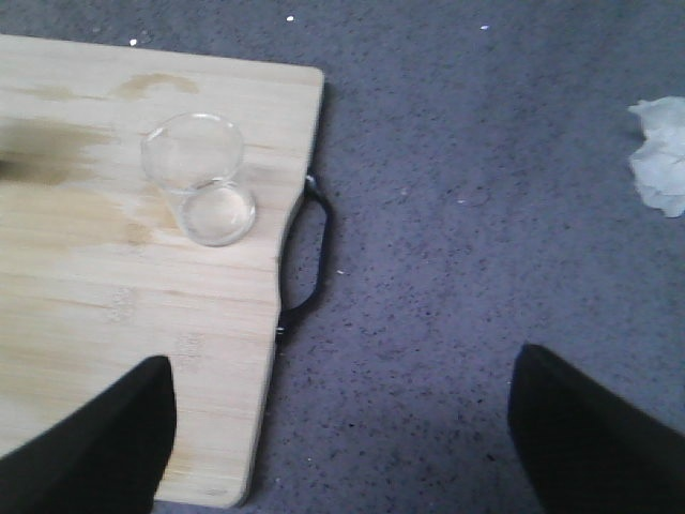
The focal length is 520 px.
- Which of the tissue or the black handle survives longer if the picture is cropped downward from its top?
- The black handle.
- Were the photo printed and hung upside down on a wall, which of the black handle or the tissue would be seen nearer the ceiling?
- The black handle.
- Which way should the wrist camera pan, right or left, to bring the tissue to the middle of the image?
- Right.
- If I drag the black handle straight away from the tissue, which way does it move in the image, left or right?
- Left.
